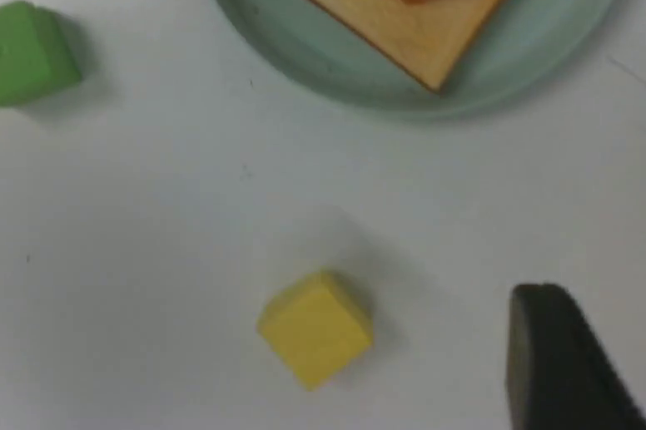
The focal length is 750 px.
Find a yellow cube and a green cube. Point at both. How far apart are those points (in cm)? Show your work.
Yellow cube: at (314, 327), depth ≈ 31.0 cm
Green cube: at (7, 42), depth ≈ 30.0 cm
Offset across the image ≈ 16.7 cm
Depth offset = 31.0 − 30.0 = 1.0 cm
Total distance = √(offset across the image² + depth offset²) = √(16.7² + 1.0²) = 16.7 cm
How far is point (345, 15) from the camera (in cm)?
31.4
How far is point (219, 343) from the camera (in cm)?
34.4
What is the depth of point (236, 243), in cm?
34.0
